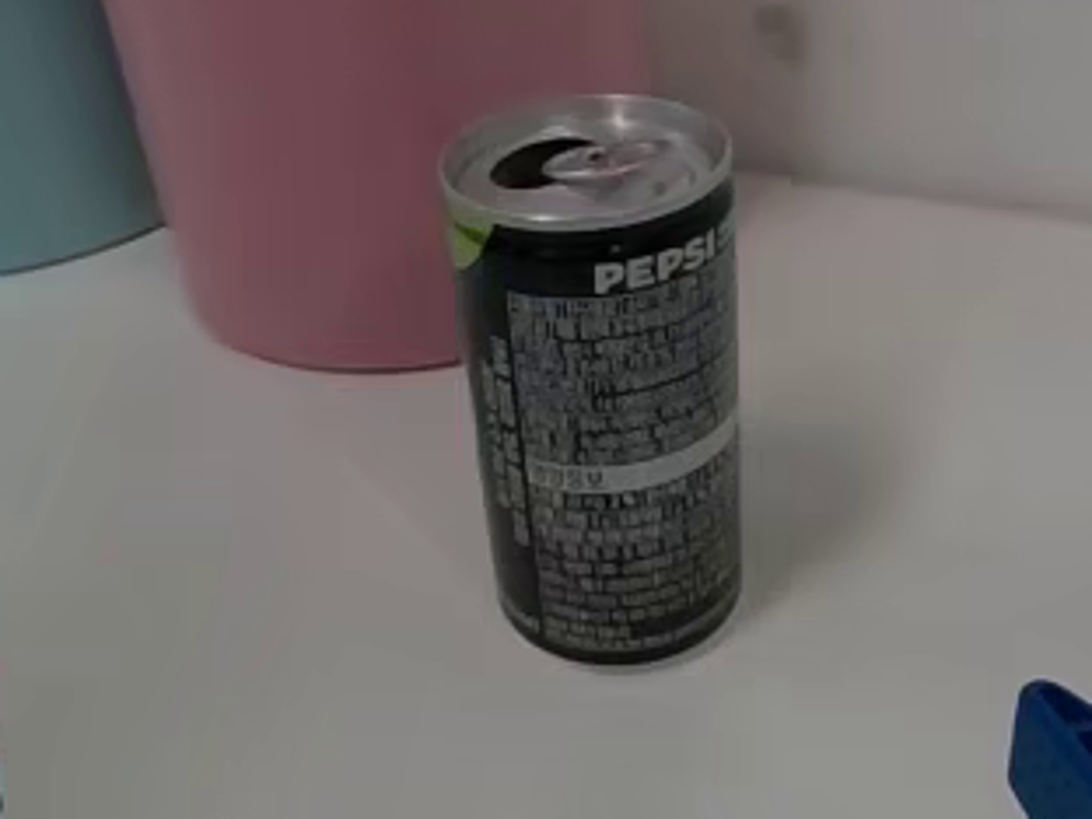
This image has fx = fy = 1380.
Input: In the real world, how long is the aluminum can located at (603, 383) (cm)? Roughly is fine. Digits only.
Output: 11
Input: Could you tell me the width of the aluminum can located at (603, 383) (cm)? Roughly is fine. Digits only.
Output: 5
Input: Can you tell how far the aluminum can located at (603, 383) is from the camera (cm)? Roughly is fine. Digits only.
Output: 24
